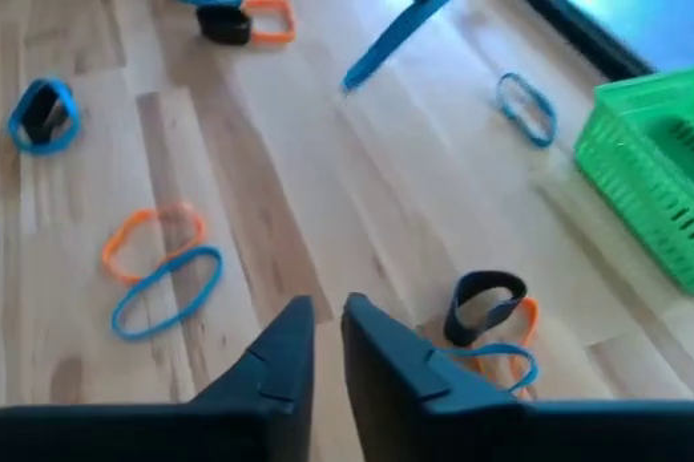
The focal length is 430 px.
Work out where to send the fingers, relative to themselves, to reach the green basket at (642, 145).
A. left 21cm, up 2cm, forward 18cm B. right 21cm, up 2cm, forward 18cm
B.
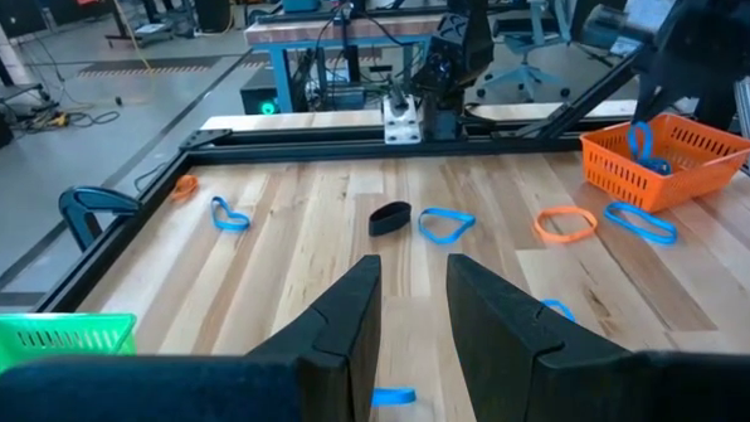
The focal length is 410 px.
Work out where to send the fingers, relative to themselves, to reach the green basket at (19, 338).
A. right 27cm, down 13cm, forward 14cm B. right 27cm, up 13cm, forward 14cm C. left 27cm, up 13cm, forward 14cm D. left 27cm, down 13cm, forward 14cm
D.
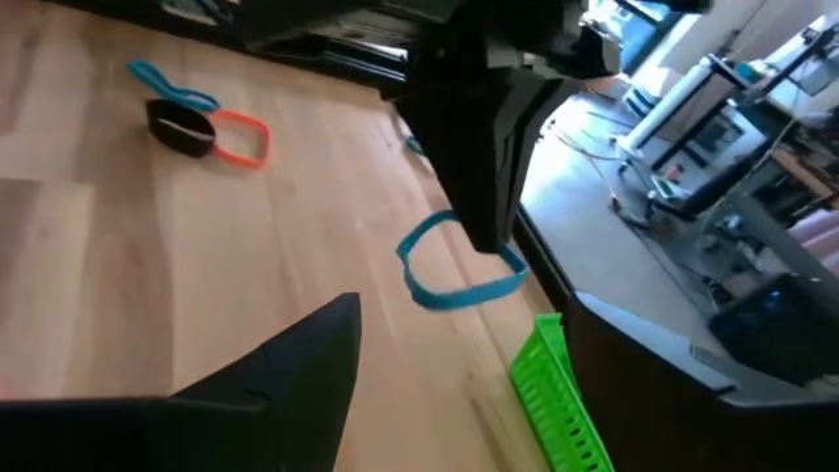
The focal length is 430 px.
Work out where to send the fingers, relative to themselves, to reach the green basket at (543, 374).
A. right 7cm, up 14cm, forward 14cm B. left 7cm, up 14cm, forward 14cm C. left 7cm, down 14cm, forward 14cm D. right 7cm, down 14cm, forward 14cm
D.
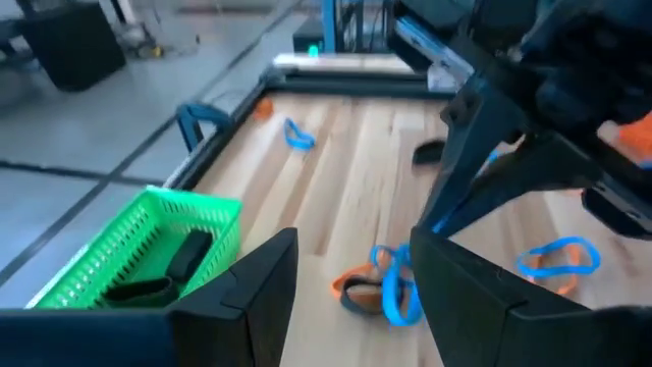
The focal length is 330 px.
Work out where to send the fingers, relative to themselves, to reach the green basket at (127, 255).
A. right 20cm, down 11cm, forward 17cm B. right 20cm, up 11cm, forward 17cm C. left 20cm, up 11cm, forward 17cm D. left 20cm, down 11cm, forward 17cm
D.
